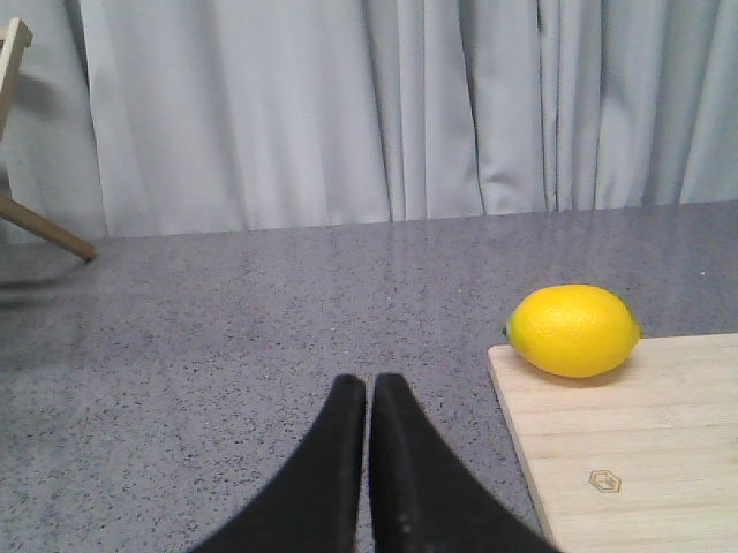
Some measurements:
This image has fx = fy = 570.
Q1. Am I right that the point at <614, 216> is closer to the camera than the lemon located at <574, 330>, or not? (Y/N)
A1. N

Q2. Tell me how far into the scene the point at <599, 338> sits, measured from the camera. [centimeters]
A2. approx. 38.7 cm

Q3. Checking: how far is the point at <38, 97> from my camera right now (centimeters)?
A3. approx. 66.3 cm

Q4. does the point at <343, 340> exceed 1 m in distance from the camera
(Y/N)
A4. N

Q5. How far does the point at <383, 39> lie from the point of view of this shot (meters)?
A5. approx. 0.670 m

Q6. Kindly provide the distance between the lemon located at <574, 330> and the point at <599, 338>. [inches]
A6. approx. 0.7 in

